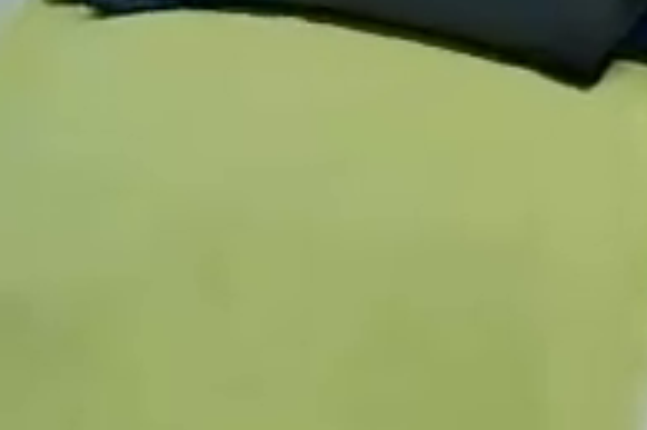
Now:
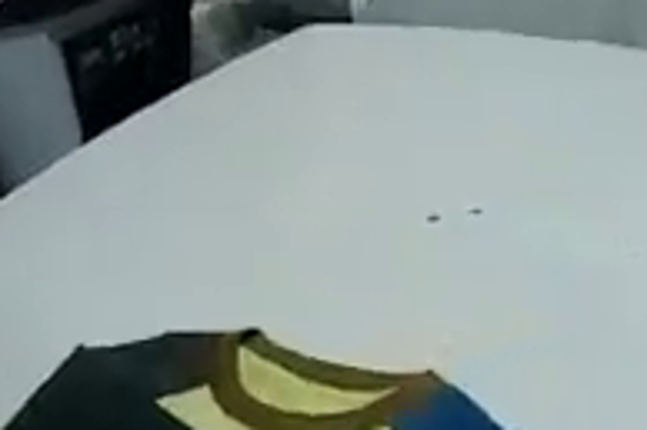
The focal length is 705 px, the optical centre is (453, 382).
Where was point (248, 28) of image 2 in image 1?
out of view
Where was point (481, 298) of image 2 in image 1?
out of view
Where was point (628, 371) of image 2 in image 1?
out of view
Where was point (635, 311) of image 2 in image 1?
out of view
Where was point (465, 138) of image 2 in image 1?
out of view
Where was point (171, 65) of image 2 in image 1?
out of view
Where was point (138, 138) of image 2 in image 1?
out of view
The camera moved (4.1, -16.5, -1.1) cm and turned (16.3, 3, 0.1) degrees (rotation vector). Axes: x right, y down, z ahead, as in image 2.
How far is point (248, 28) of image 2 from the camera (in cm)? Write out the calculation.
Same point in image 1: out of view, so can't triangulate
Depth ~ 209.4 cm
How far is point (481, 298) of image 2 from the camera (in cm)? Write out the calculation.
Same point in image 1: out of view, so can't triangulate
Depth ~ 45.3 cm
